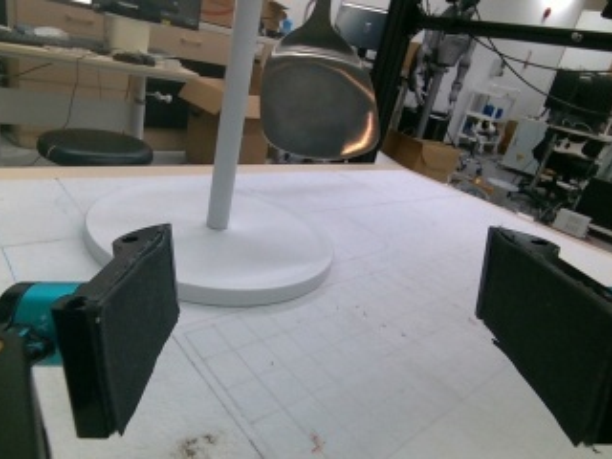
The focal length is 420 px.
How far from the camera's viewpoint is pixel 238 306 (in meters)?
0.277

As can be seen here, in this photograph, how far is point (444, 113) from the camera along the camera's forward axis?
3.858 metres

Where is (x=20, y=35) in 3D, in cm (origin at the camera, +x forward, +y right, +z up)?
(139.5, -100.0, 68.0)

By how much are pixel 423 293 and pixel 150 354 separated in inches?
11.97

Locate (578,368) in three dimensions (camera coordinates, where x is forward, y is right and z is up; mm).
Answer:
(73, 47, -24)

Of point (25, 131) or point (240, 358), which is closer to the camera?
point (240, 358)

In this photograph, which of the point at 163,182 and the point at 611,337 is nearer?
the point at 611,337

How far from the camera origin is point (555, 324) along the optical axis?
0.079 m

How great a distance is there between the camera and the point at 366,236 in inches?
17.57

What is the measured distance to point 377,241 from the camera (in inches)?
17.28

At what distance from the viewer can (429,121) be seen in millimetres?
3816

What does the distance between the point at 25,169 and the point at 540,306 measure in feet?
1.523

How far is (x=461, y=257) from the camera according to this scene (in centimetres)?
45.2

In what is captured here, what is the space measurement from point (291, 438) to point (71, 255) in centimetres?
20.2

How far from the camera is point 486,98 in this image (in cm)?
514.2

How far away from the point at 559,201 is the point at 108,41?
3.709 m

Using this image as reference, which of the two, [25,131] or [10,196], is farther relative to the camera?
[25,131]

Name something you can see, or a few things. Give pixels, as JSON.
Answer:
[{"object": "shiny bowl", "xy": [318, 90]}]
